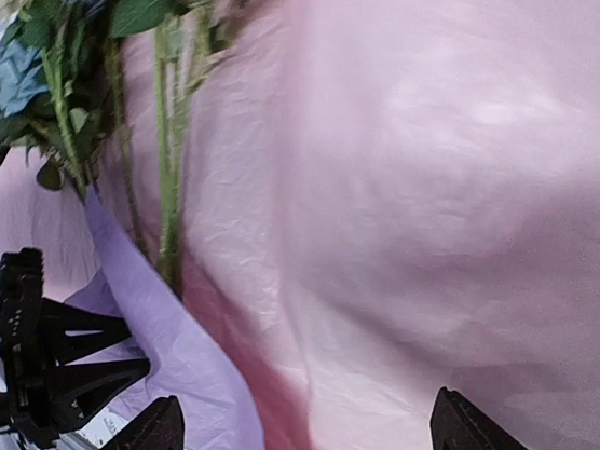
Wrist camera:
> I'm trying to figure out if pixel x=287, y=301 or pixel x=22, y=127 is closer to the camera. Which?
pixel x=287, y=301
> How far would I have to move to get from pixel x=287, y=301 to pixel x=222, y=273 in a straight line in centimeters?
4.8
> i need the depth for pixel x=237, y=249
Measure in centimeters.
21.8
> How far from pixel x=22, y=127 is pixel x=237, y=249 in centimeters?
21.6
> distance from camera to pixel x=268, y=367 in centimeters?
20.7
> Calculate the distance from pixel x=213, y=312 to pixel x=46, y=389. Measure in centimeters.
12.2
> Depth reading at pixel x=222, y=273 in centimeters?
22.3
